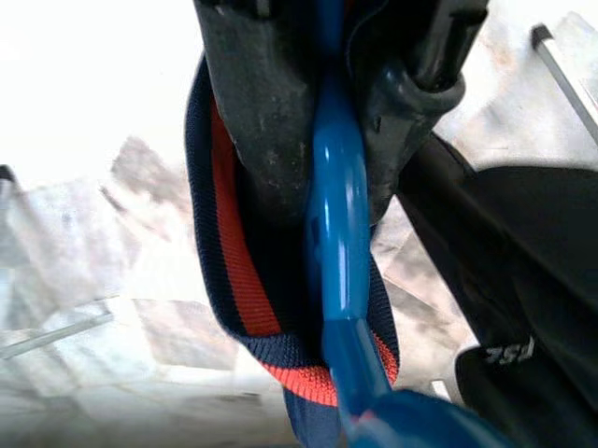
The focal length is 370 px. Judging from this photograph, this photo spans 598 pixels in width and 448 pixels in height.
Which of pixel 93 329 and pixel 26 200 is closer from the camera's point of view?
pixel 26 200

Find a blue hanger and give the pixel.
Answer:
(334,233)

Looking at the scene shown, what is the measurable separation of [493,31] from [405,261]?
0.541 metres

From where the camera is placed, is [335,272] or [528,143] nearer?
[335,272]

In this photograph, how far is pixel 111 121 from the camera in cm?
76.4

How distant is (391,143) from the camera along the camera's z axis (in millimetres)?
62

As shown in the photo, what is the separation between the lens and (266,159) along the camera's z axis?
6.4 cm

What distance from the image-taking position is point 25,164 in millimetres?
815

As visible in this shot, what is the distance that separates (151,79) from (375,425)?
790mm

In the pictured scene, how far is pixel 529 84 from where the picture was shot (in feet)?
2.420

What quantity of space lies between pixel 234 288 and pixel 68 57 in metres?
0.822

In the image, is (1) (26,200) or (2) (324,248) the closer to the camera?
(2) (324,248)

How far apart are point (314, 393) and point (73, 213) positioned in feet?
3.187

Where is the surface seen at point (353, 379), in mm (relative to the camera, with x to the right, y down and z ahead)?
(10, 28, 68)

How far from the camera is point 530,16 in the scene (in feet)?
2.217

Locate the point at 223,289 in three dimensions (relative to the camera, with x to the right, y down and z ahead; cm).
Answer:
(-1.5, 1.2, 7.3)

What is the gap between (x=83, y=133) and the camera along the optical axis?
0.777 metres

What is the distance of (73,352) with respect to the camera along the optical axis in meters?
1.131
